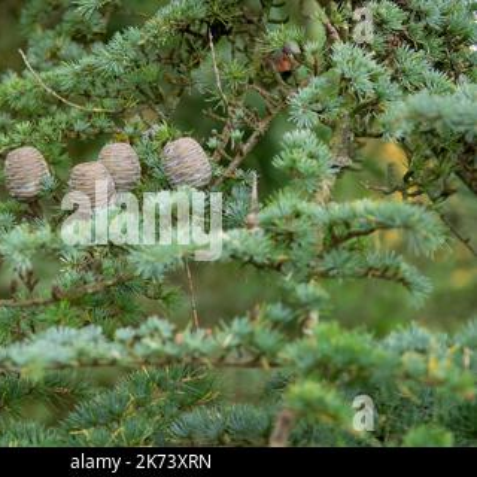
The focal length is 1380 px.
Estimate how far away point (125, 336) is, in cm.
148.2
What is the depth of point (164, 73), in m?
1.989
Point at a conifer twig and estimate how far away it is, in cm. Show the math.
Location: (57, 94)
Opposite edges: (18, 51), (112, 112)
Apparent span = √((112 − 18)² + (112 − 51)²) = 112 px
Actual span ≈ 15.7 cm
Depth = focal length × actual span / apparent span = 1380 × 15.7 / 112 = 193.4 cm
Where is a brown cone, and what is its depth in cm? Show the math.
Location: (26, 173)
Opposite edges: (23, 200), (27, 148)
Apparent span = √((27 − 23)² + (200 − 148)²) = 52 px
Actual span ≈ 6.9 cm
Depth = focal length × actual span / apparent span = 1380 × 6.9 / 52 = 183.1 cm
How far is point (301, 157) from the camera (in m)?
1.662
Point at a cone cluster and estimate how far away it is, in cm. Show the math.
Location: (106, 172)
Opposite edges: (6, 179), (209, 164)
Apparent span = √((209 − 6)² + (179 − 164)²) = 204 px
Actual span ≈ 26.3 cm
Depth = focal length × actual span / apparent span = 1380 × 26.3 / 204 = 177.9 cm
